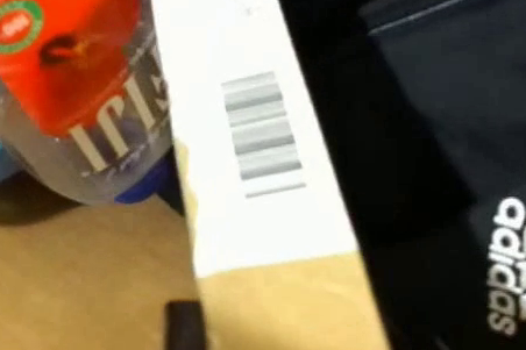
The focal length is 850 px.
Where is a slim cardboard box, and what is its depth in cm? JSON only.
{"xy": [290, 323], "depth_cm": 14.3}
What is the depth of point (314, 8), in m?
0.203
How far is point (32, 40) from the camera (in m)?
0.215
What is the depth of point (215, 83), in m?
0.169
